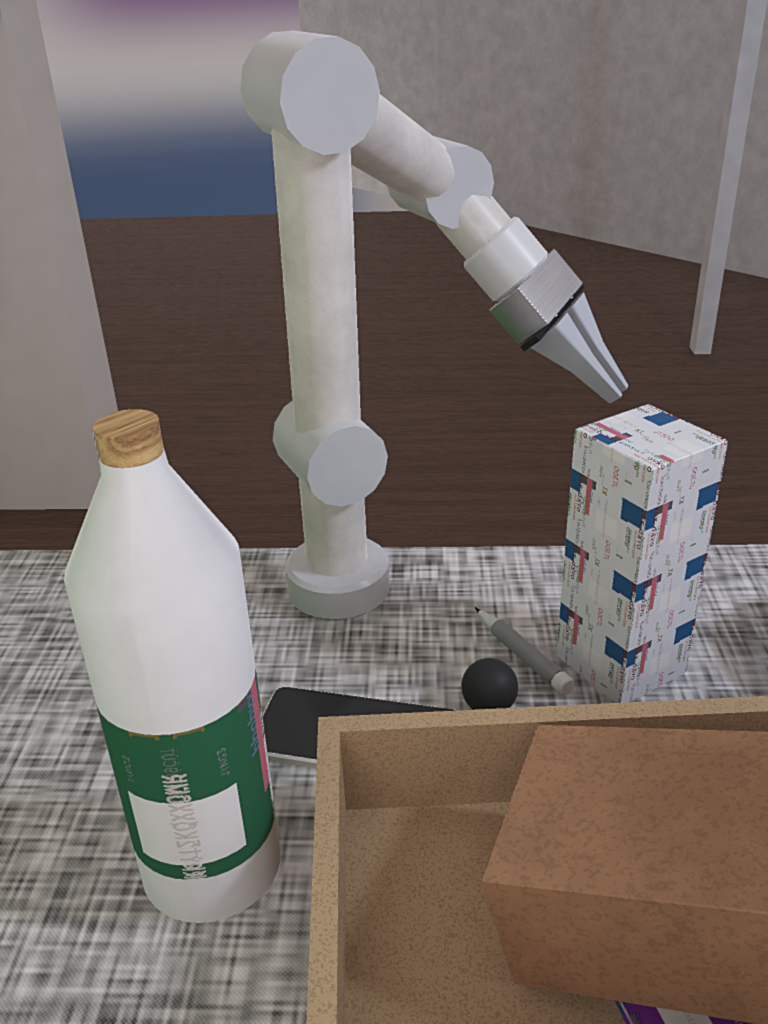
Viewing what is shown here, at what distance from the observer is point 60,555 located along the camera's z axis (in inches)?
35.58

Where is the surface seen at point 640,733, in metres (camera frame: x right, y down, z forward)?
(0.150, 0.130, 0.540)

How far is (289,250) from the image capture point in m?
0.659

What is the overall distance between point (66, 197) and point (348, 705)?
5.572 feet

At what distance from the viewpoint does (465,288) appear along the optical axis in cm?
366.5

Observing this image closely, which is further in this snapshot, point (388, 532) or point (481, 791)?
point (388, 532)

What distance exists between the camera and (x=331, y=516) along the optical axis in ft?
2.513

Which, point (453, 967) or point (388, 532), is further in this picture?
point (388, 532)

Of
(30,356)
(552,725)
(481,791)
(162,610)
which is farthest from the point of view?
(30,356)

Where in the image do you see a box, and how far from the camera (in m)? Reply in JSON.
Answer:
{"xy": [636, 548], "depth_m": 0.628}

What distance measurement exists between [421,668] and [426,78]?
4.480 meters

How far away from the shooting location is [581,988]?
1.597 ft

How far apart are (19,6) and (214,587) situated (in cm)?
179.8

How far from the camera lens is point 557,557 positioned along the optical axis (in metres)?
0.873

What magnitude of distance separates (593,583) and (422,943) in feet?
0.914

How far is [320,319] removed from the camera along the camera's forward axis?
0.678m

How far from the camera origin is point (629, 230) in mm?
4043

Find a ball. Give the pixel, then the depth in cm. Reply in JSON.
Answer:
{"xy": [489, 685], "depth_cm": 67.1}

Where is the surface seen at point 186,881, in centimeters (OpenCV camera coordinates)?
(-11.4, 21.4, 53.5)
